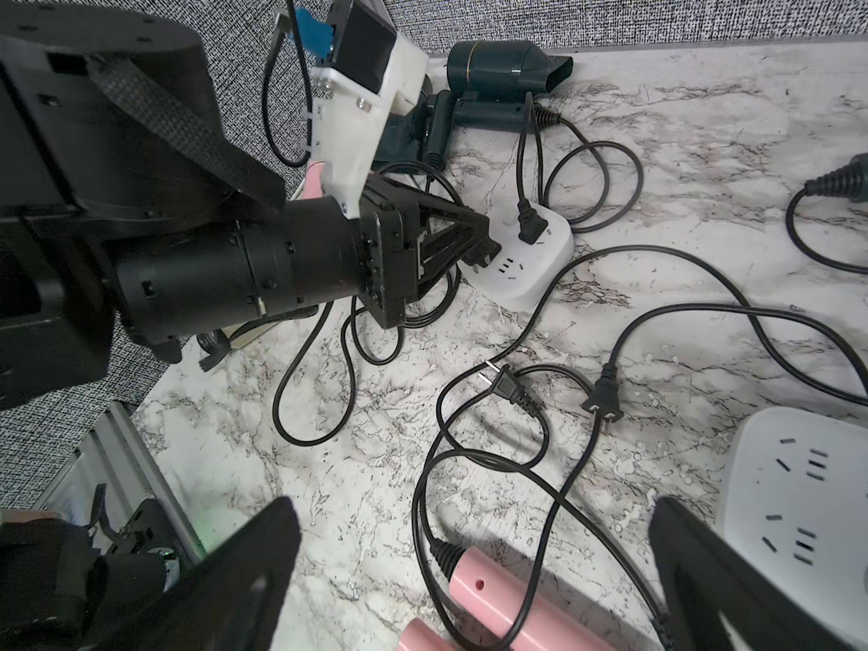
Query: From the wrist camera, does the white power strip located at [524, 267] show up left or right of the gripper?
Options: left | right
Result: right
Query: Robot, how far forward along the approach axis is the black plug located at [604, 403] from your fingertips?
Options: 13.0 in | 6.2 in | 3.0 in
Result: 6.2 in
Query: What lateral offset do the fingertips have to make up to be aligned with the black plug located at [604, 403]?
Options: right: 3.7 in | left: 3.7 in
Result: right: 3.7 in
Query: how far is the white power strip located at [524, 267] in front of gripper along the direction its pointing
Options: 7.3 in | 10.5 in
Result: 10.5 in
